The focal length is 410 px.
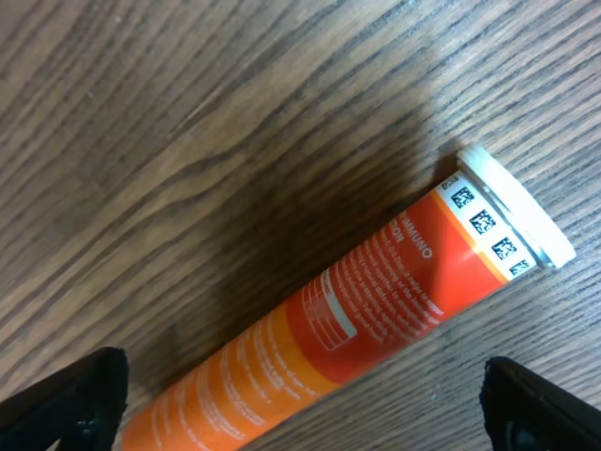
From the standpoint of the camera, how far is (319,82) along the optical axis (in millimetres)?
111

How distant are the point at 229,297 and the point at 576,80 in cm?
11.7

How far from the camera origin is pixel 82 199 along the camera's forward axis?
131mm

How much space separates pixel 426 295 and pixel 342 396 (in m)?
0.068

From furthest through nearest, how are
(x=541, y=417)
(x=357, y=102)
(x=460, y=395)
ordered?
(x=460, y=395) → (x=357, y=102) → (x=541, y=417)

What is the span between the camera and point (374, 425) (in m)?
0.144

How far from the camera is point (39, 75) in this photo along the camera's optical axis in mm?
120

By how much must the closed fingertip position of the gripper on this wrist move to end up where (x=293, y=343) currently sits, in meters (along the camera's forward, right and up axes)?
(0.009, -0.002, 0.004)

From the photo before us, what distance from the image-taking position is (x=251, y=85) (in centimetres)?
11.4

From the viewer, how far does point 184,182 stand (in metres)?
0.125

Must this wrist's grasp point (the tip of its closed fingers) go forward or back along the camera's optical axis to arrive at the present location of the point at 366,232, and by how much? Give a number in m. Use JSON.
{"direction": "forward", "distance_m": 0.027}

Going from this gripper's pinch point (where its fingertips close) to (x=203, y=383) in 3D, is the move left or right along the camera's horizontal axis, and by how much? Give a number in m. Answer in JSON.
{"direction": "left", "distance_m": 0.028}

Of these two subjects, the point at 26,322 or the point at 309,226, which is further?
the point at 26,322

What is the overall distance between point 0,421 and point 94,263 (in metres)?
0.083

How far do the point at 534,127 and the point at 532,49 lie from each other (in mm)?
20

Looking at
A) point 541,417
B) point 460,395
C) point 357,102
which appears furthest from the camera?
point 460,395

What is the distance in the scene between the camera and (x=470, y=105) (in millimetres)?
108

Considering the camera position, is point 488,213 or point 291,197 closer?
point 488,213

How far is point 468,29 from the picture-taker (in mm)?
102

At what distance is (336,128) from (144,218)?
0.220 feet

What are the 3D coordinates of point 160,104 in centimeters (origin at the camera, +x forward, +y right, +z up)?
(11.8, -4.1, 3.5)

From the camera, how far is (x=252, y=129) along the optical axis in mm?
117

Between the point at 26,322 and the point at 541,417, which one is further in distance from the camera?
the point at 26,322

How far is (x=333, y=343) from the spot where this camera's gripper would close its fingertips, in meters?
0.011

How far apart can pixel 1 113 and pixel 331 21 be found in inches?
4.10

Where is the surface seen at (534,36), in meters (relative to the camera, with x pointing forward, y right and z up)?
(0.101, 0.059, 0.047)

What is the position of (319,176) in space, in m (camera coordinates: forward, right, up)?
(0.119, 0.006, 0.014)
